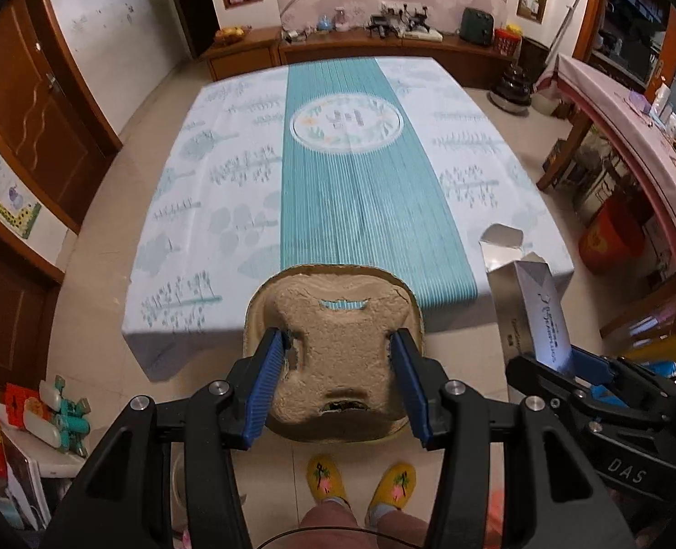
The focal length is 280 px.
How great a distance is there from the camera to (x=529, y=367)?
4.90 inches

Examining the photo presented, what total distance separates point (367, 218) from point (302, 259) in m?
0.099

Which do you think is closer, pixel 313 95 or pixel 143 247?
pixel 143 247

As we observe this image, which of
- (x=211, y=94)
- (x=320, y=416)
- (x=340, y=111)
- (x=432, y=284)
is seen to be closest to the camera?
(x=320, y=416)

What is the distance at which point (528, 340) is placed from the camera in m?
0.133

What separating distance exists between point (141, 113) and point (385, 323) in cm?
284.4

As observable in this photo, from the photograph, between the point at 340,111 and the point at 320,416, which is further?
the point at 340,111

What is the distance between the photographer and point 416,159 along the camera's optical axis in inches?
15.63

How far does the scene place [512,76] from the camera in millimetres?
1339

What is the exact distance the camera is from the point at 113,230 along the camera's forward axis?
1.215 m

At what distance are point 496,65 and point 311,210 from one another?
221.2 cm

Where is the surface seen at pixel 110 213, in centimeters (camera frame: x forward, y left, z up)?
(127.2, 140.3, 34.9)

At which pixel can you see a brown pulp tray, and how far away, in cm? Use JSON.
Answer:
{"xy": [335, 346], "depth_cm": 11.5}

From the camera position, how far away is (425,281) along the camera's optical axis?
1.028ft

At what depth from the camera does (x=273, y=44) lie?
1232 millimetres

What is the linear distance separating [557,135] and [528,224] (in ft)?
6.660

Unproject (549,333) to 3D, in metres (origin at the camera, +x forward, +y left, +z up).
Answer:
(0.137, -0.133, -0.040)

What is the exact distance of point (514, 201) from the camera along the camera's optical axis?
1.169 feet
